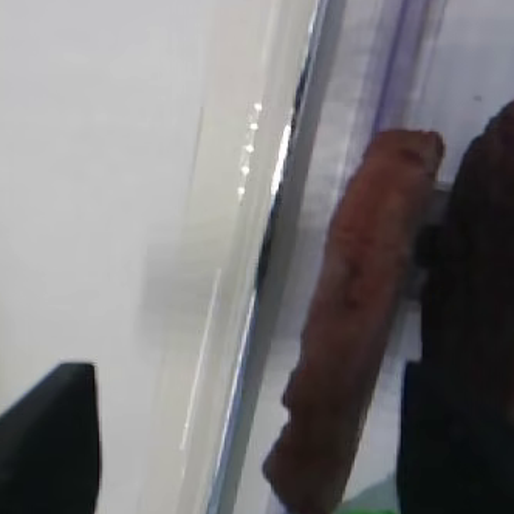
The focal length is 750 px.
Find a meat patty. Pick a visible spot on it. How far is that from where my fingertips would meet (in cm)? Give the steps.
Where the fingertips would meet: pixel (247, 411), depth ≈ 12.2 cm
Meat patty: pixel (386, 198), depth ≈ 14.5 cm
Ahead = object depth - fingertip depth = 14.5 - 12.2 = 2.3 cm
Right of the fingertips ≈ 2.6 cm
Down from the fingertips ≈ -3.6 cm
Distance = √(ahead² + right² + down²) = √(2.3² + 2.6² + (-3.6)²) = 5.0 cm
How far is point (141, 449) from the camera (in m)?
0.239
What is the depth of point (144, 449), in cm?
23.9
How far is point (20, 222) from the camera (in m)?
0.225
